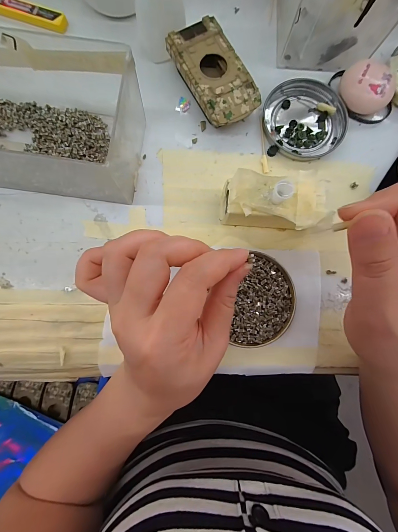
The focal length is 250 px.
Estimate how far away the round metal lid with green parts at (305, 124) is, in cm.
23.8
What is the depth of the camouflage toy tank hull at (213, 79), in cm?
23.0
